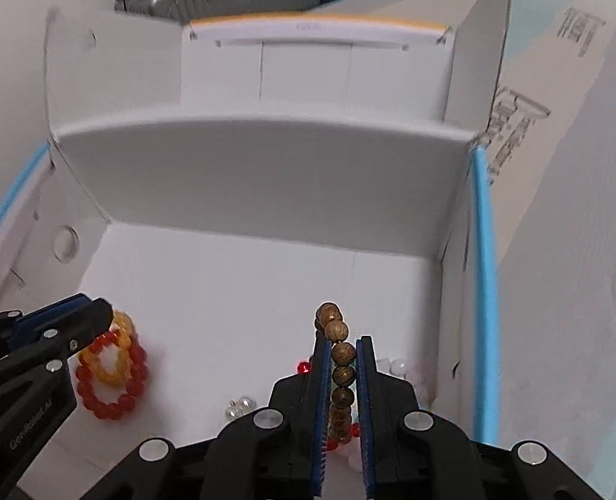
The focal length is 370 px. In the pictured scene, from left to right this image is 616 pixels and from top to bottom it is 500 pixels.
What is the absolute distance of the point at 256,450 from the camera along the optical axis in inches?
2.72

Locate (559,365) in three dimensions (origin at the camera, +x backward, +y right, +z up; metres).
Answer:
(-0.212, 0.182, -0.085)

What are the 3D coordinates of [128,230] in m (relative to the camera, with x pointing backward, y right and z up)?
(-0.337, -0.181, 0.020)

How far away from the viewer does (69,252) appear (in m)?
0.296

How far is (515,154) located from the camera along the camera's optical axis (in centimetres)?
34.7

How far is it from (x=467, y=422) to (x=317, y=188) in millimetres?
175

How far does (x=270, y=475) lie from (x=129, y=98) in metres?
0.402

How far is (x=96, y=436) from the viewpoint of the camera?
226 mm

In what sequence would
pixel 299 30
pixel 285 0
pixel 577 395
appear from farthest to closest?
pixel 285 0
pixel 299 30
pixel 577 395

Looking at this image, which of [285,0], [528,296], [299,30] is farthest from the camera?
[285,0]

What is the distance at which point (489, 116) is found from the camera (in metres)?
0.176

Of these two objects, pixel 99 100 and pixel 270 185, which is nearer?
pixel 270 185

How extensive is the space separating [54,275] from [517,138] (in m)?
0.508

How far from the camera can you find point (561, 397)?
7.82 inches

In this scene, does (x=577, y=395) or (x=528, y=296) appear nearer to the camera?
(x=577, y=395)

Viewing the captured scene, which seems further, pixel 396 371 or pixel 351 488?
pixel 396 371

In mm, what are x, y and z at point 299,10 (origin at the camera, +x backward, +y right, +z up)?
(-761, -35, 585)

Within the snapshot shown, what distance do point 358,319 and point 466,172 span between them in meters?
0.127

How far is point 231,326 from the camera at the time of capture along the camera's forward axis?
0.266 m

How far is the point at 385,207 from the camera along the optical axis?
0.802 ft

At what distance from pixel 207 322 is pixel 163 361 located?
4.7 cm

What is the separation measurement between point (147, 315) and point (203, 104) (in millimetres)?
297

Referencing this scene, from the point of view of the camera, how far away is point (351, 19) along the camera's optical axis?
368 mm
